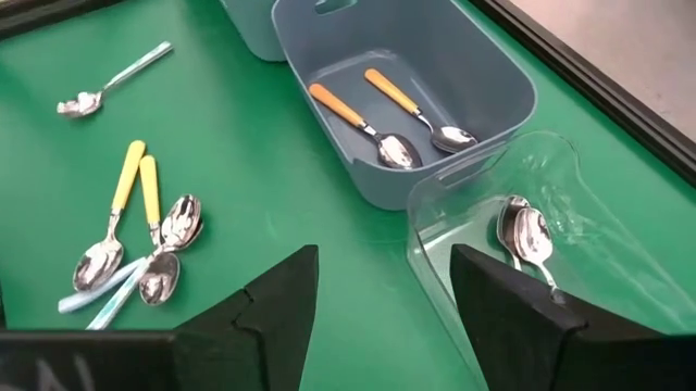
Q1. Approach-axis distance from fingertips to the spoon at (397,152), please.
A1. approximately 12.5in

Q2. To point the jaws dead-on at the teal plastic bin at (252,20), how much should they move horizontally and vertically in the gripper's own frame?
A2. 5.1in left / 4.2in up

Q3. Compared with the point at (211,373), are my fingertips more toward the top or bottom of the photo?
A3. top

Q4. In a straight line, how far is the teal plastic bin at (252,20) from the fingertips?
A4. approximately 16.5in

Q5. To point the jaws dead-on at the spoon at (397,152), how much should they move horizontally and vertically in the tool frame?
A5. 1.8in right / 1.7in down

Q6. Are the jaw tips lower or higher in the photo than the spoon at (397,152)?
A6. lower

